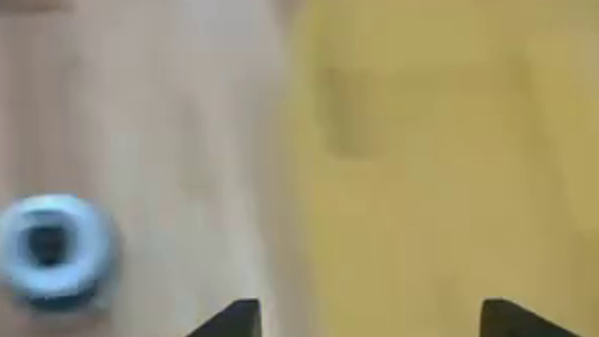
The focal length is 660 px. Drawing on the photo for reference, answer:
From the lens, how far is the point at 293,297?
287 mm

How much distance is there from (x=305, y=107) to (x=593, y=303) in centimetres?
17.2

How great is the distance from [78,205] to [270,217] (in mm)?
122

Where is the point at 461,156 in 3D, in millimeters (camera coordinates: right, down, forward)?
(80, -6, 328)

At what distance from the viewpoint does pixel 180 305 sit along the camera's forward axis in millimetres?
275

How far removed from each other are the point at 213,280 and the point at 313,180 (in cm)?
6.5

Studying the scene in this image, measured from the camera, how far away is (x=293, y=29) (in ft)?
1.072

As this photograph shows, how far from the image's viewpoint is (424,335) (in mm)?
296

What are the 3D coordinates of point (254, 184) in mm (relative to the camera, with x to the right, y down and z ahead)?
(-20, 8, 298)

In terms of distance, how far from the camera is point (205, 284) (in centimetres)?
27.9

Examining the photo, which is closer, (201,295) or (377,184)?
(201,295)

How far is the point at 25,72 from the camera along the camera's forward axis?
0.945ft

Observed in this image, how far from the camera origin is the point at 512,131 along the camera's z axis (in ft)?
1.115

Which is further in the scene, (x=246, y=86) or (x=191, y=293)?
(x=246, y=86)

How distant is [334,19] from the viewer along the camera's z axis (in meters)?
0.334

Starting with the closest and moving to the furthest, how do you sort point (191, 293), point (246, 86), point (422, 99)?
point (191, 293)
point (246, 86)
point (422, 99)

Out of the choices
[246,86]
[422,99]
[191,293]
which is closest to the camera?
[191,293]

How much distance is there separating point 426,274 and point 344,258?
0.132 feet

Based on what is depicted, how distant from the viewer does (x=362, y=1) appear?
34.2cm

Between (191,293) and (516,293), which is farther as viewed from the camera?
(516,293)

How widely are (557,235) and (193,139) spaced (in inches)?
7.28

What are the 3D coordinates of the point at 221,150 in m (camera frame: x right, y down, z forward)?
(-0.035, -0.008, 0.299)
